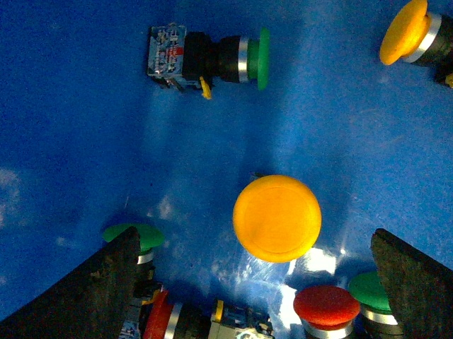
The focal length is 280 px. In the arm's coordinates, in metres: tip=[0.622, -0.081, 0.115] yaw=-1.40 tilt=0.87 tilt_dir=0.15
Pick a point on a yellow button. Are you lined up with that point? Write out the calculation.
Yellow button: at (276, 219)
Going straight down, the gripper lands at: (245, 237)
Gap right in the picture ≈ 0.012 m
Gap up in the picture ≈ 0.007 m
Picture right, in the arm's axes = (cos(yaw), sin(yaw)) = (cos(-1.40), sin(-1.40)) = (0.170, -0.985)
Picture up, in the arm's axes = (-sin(yaw), cos(yaw)) = (0.985, 0.170)
Move = gap right × picture right + gap up × picture up = 0.012 × (0.170, -0.985) + 0.007 × (0.985, 0.170) = (0.009, -0.011) m
Goal = tip + move = (0.622, -0.081) + (0.009, -0.011) = (0.631, -0.092) m
Distance to move = √(0.009² + (-0.011)²) = 0.014 m
Lined up (within 0.02 m)? 0.014 < 0.02, so yes
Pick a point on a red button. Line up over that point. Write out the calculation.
Red button: at (327, 305)
Going straight down, the gripper lands at: (245, 237)
Gap right in the picture ≈ 0.051 m
Gap up in the picture ≈ -0.030 m
Picture right, in the arm's axes = (cos(yaw), sin(yaw)) = (cos(-1.40), sin(-1.40)) = (0.170, -0.985)
Picture up, in the arm's axes = (-sin(yaw), cos(yaw)) = (0.985, 0.170)
Move = gap right × picture right + gap up × picture up = 0.051 × (0.170, -0.985) + (-0.030) × (0.985, 0.170) = (-0.021, -0.055) m
Goal = tip + move = (0.622, -0.081) + (-0.021, -0.055) = (0.601, -0.136) m
Distance to move = √((-0.021)² + (-0.055)²) = 0.059 m
Lined up before moving (within 0.02 m)? 0.059 ≥ 0.02, so no
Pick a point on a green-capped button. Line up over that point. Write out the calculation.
Green-capped button: at (212, 57)
Going straight down, the gripper lands at: (245, 237)
Gap right in the picture ≈ -0.018 m
Gap up in the picture ≈ 0.104 m
Picture right, in the arm's axes = (cos(yaw), sin(yaw)) = (cos(-1.40), sin(-1.40)) = (0.170, -0.985)
Picture up, in the arm's axes = (-sin(yaw), cos(yaw)) = (0.985, 0.170)
Move = gap right × picture right + gap up × picture up = -0.018 × (0.170, -0.985) + 0.104 × (0.985, 0.170) = (0.099, 0.035) m
Goal = tip + move = (0.622, -0.081) + (0.099, 0.035) = (0.721, -0.046) m
Distance to move = √(0.099² + 0.035²) = 0.105 m
Lined up before moving (within 0.02 m)? 0.105 ≥ 0.02, so no
